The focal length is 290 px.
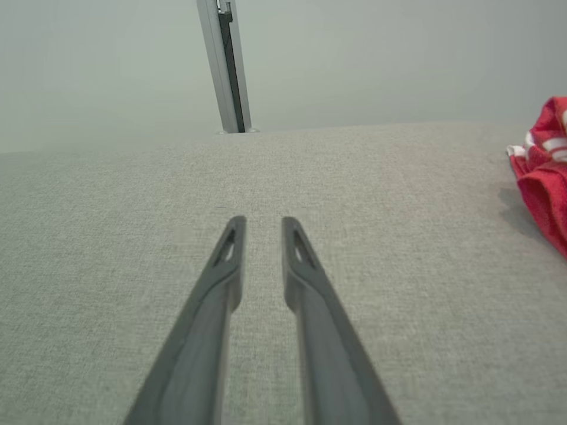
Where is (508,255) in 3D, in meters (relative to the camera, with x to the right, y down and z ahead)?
(0.146, 0.028, 0.193)

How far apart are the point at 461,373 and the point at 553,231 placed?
0.126m

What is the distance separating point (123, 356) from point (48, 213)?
0.193 meters

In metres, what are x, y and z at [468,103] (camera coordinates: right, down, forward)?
(0.400, -0.238, 0.639)

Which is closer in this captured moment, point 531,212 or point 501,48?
point 531,212

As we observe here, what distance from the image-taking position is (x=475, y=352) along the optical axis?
0.148 meters

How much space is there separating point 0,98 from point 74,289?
76.6 centimetres

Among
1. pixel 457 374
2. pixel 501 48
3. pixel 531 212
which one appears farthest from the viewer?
pixel 501 48

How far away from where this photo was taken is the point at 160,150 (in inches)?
14.29

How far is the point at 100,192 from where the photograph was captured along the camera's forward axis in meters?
0.284

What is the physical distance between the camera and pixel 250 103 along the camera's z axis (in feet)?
2.173

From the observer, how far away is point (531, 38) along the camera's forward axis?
0.558 m

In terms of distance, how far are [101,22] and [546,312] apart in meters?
0.781

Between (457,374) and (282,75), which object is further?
(282,75)

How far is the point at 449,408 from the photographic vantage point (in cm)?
13.1

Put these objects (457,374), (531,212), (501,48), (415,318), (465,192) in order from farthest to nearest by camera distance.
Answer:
(501,48) → (465,192) → (531,212) → (415,318) → (457,374)

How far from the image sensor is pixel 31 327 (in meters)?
0.167

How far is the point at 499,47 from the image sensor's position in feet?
1.875

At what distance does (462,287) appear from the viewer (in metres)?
0.176

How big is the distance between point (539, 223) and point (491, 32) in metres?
0.549

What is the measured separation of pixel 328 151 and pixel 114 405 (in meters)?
0.277

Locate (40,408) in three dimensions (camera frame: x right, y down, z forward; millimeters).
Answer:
(-122, 99, 134)

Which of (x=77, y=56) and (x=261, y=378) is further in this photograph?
(x=77, y=56)
